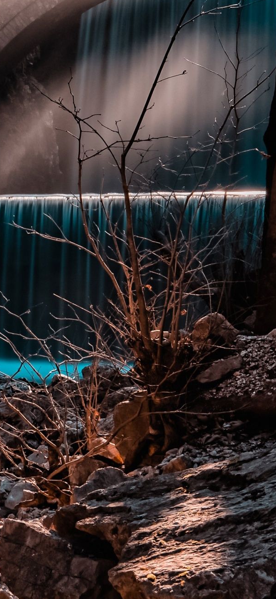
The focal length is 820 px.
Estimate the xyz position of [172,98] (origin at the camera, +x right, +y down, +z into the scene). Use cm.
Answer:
(61, -358, 1489)

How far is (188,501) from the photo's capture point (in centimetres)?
242

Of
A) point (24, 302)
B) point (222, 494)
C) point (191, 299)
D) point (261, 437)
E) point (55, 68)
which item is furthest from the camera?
point (55, 68)

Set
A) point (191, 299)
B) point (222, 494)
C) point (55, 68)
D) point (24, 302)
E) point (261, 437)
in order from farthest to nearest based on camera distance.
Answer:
point (55, 68), point (24, 302), point (191, 299), point (261, 437), point (222, 494)

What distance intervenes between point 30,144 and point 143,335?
42.6ft

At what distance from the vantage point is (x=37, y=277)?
10.7 m

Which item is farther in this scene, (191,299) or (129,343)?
(191,299)

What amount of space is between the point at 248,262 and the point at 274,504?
12.5 feet

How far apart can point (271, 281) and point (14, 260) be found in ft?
23.8

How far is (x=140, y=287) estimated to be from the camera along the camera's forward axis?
3.01m

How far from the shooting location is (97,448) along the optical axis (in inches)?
129

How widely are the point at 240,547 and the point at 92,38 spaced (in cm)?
1472

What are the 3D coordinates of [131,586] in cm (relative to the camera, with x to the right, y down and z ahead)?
(-2, 72, 204)

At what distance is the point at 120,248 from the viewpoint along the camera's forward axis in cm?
940

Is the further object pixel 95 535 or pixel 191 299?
pixel 191 299

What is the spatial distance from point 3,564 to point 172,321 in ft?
3.79

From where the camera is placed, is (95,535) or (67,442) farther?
(67,442)

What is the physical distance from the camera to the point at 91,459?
11.2 feet

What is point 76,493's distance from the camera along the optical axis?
304 centimetres

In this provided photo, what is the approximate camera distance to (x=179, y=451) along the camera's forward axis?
123 inches

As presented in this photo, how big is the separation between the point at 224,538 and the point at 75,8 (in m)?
14.4

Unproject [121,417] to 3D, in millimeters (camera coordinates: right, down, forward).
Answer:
(-68, 495, 3418)

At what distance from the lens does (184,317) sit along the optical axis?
24.0 feet
